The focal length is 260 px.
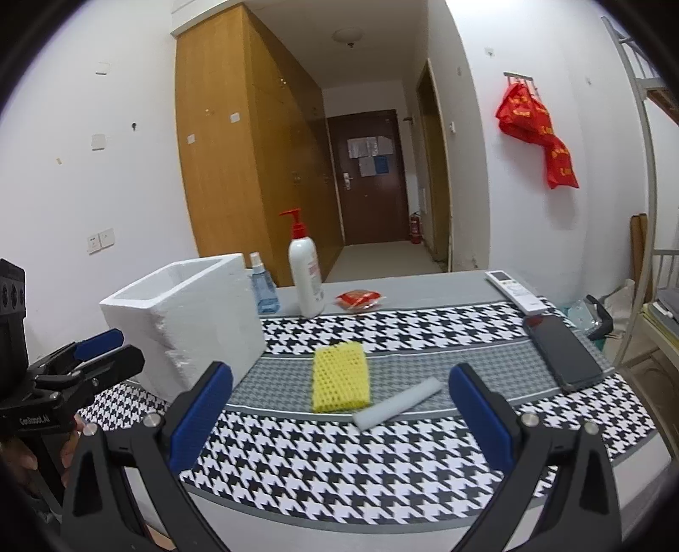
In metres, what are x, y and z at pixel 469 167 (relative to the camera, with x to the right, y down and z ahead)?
(0.796, -0.748, 1.335)

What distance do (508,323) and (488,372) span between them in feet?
0.422

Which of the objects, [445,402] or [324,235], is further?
[324,235]

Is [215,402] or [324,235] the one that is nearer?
[215,402]

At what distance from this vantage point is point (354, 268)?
3035 mm

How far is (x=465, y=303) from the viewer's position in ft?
1.459

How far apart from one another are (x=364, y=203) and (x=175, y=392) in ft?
12.605

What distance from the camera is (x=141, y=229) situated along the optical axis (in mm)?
1126

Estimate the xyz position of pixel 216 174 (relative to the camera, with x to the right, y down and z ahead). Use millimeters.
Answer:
(-785, -724, 1401)

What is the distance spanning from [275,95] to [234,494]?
222.8 centimetres

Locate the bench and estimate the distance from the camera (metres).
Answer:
[425, 471], 0.181 metres

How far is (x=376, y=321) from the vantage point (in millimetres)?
442

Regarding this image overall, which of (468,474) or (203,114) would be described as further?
(203,114)

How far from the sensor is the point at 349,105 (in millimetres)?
3200

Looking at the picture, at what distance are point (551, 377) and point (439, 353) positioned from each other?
0.541ft

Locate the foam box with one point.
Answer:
[187,316]

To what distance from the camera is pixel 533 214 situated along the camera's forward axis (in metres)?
1.097

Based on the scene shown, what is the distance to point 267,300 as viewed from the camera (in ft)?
1.738

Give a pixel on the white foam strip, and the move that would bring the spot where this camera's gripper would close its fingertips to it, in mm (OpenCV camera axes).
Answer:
(397,403), offset (60, 86, 126)

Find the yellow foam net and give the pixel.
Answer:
[340,377]

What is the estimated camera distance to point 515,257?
1214 mm
